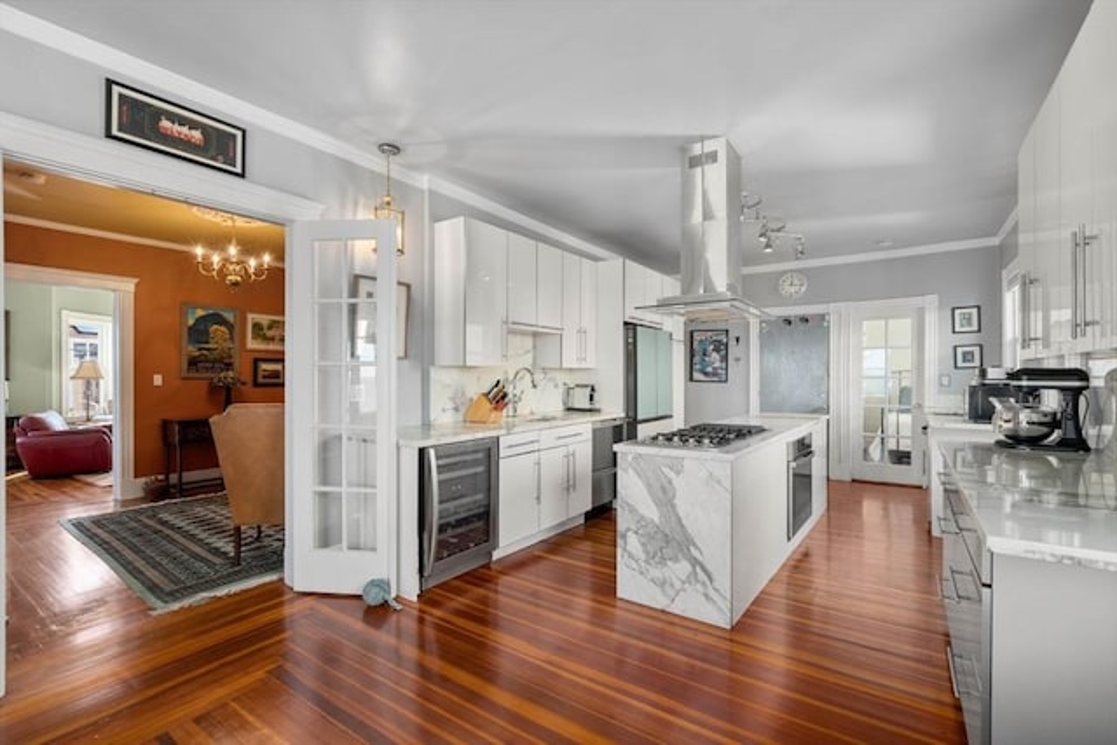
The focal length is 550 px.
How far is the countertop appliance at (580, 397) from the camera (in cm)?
524.0
